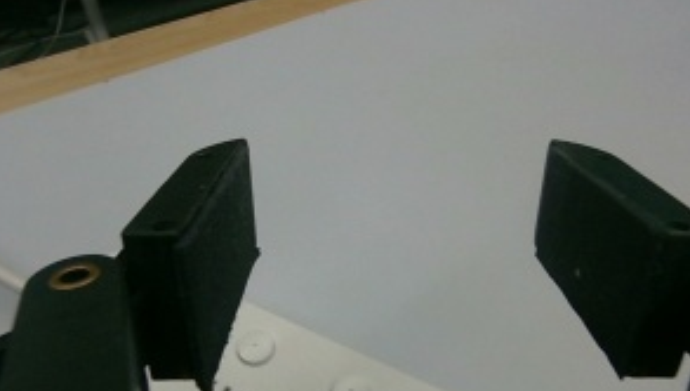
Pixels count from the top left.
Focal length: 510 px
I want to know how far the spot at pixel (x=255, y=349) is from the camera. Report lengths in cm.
20.0 centimeters
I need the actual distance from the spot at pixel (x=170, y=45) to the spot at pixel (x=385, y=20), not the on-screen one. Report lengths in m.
0.195 meters
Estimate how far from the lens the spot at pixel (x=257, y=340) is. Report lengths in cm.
20.3 centimeters
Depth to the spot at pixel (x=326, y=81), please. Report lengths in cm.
40.2 centimeters
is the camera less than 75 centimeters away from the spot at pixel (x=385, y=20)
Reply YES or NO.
YES
